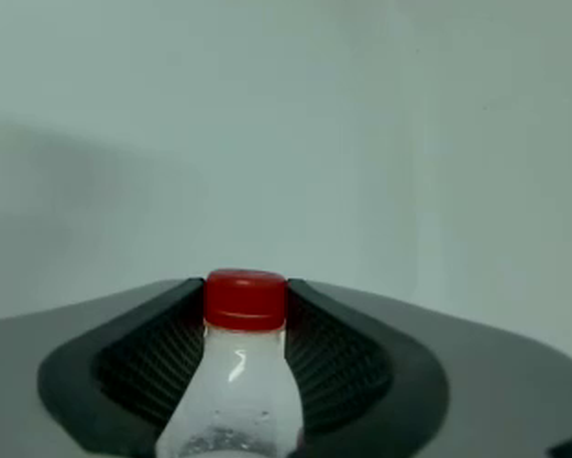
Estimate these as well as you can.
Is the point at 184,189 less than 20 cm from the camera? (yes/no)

no

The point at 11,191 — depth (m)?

Depth: 0.271 m.

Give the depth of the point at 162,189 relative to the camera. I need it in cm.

The depth is 39.2 cm.

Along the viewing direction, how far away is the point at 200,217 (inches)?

Depth: 16.8 in.

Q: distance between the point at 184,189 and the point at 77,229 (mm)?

It's about 168 mm.

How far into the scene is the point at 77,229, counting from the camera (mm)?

Close to 326 mm.

